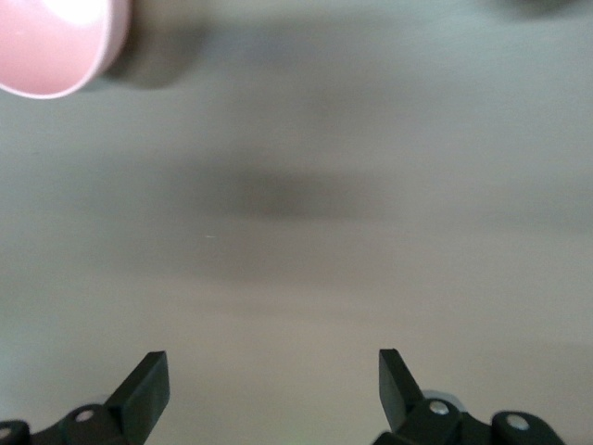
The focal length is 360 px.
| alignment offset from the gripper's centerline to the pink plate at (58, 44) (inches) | left 6.7; up 7.2 |
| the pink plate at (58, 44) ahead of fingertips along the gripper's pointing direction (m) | 0.129 |
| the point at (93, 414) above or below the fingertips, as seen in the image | below |
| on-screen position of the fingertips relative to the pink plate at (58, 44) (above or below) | below |
